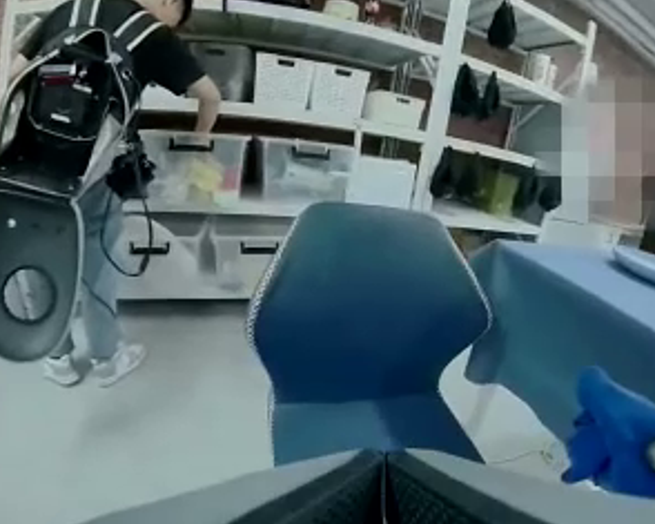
In camera coordinates, point (x=502, y=279) has a depth of 61.1cm.
In camera coordinates, point (x=442, y=141) has a depth of 157.1cm.
In camera coordinates, point (x=406, y=25) has a depth of 184.8cm.
In camera coordinates, point (x=226, y=418) has a depth of 108.7cm.
In camera coordinates, point (x=460, y=348) has a depth of 64.1cm.
